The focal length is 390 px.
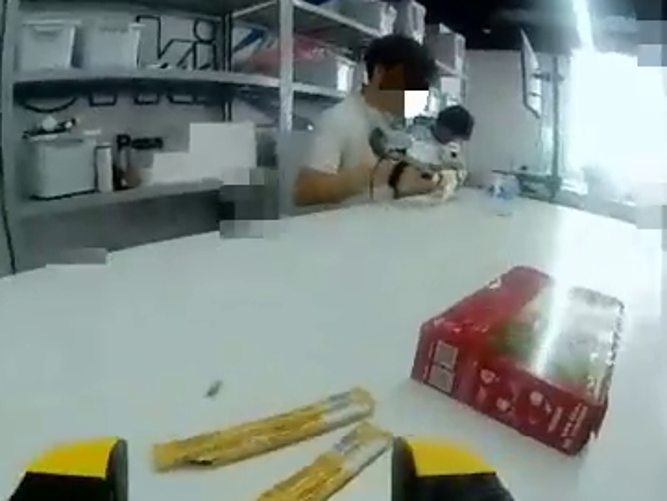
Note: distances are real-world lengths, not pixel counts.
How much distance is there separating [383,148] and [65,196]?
1.295m

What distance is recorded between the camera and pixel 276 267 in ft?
1.799

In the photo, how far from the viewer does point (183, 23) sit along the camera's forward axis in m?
2.087

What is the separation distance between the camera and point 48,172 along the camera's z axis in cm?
127.5

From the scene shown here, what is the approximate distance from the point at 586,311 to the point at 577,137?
15.136 feet

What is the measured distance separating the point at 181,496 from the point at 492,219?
101.6cm

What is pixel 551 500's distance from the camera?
0.567 feet

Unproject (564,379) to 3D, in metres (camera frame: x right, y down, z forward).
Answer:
(0.162, 0.085, 0.224)

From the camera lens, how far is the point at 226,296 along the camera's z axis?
437mm

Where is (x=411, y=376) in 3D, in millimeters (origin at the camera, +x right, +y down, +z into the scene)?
(66, 101, 304)

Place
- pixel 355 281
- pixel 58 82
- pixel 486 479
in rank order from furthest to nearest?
pixel 58 82, pixel 355 281, pixel 486 479

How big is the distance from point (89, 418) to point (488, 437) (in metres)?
0.277

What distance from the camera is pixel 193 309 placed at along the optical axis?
39.7 cm

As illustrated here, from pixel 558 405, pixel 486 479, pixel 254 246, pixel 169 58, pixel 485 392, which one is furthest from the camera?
pixel 169 58

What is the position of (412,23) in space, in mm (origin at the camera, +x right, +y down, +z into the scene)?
(791, -2052, 3079)

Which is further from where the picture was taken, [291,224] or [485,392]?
[291,224]

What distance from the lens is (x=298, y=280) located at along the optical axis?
0.503m

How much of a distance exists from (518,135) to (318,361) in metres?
4.869

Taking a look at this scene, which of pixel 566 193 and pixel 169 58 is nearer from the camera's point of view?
pixel 169 58

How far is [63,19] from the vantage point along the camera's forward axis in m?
1.446

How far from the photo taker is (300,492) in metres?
0.178

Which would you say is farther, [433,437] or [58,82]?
[58,82]

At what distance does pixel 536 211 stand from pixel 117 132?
7.011ft
